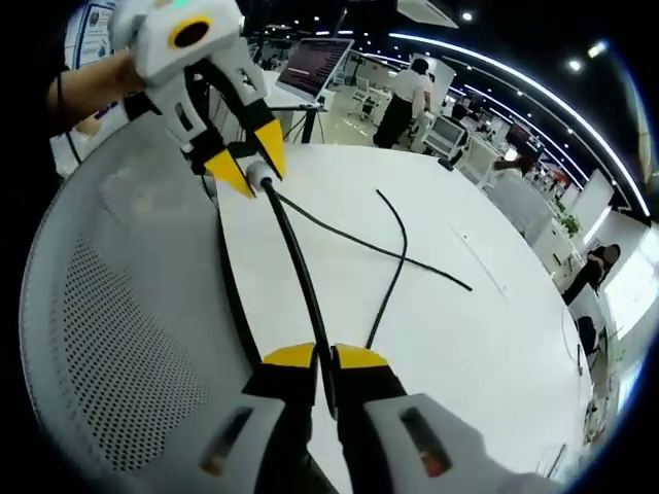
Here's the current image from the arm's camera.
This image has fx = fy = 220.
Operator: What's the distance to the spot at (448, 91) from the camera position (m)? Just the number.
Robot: 3.86
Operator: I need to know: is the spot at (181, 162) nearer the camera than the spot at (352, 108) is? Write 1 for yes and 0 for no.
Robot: 1
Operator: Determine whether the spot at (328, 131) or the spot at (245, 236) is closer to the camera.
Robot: spot at (245, 236)
